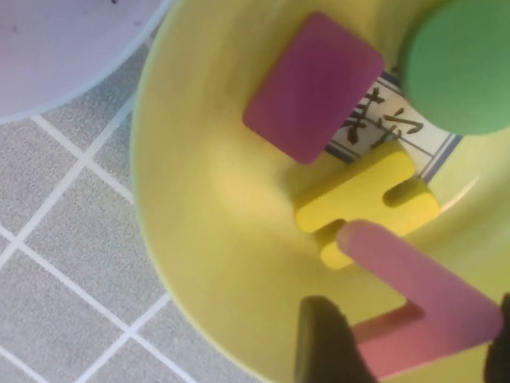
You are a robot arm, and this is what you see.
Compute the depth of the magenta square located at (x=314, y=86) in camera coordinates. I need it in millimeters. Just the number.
149

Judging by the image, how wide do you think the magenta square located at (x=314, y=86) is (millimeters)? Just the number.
23

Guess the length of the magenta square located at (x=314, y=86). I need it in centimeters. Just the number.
3.3

